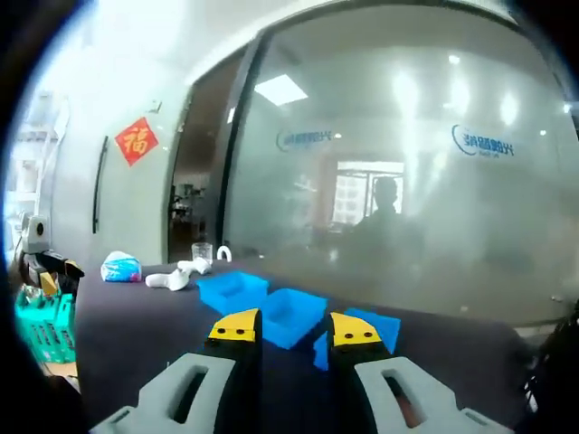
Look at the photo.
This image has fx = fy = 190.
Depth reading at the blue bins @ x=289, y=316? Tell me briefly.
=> Approximately 41.6 cm.
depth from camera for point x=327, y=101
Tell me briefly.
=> Looks like 62.2 cm.
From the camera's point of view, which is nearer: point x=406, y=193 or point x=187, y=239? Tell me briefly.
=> Point x=406, y=193 is closer.
